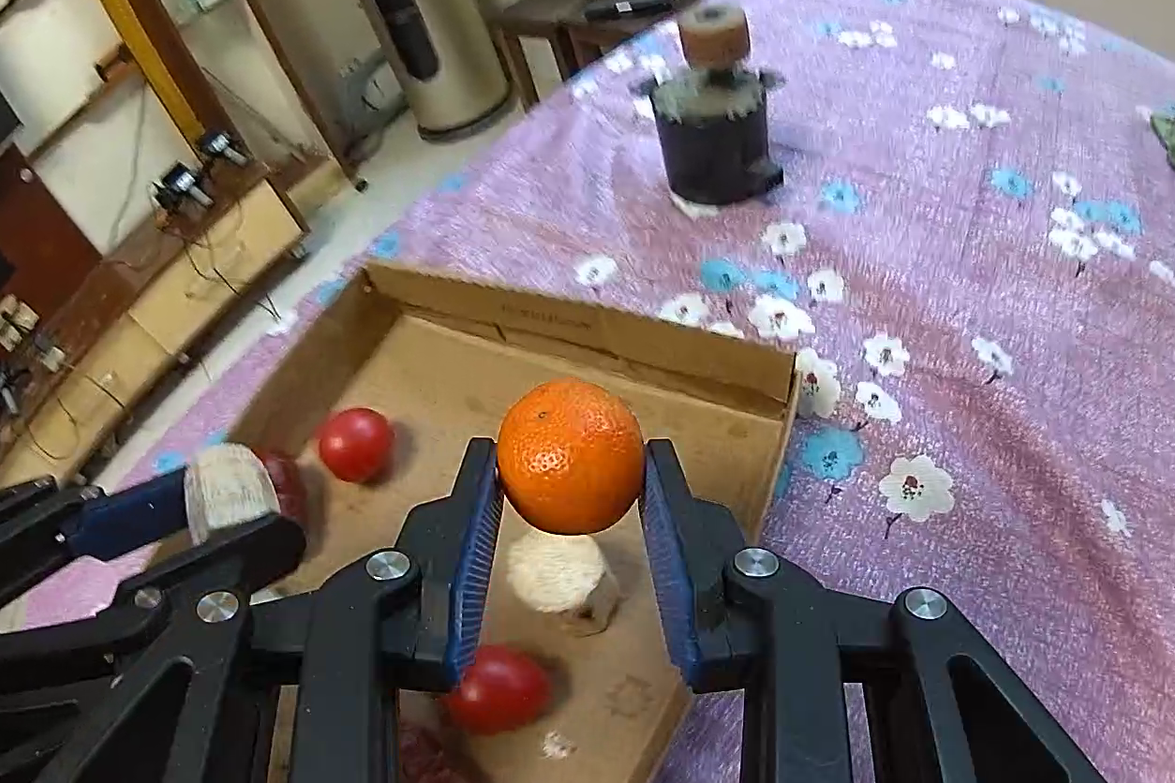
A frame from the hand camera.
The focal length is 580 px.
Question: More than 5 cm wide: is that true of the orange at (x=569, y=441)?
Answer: Nope

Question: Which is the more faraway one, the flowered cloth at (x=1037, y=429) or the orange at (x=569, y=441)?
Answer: The flowered cloth is further away.

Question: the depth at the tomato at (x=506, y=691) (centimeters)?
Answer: Around 13.9 cm.

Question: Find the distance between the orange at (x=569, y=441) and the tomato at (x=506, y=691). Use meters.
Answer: About 0.093 m, straight-line.

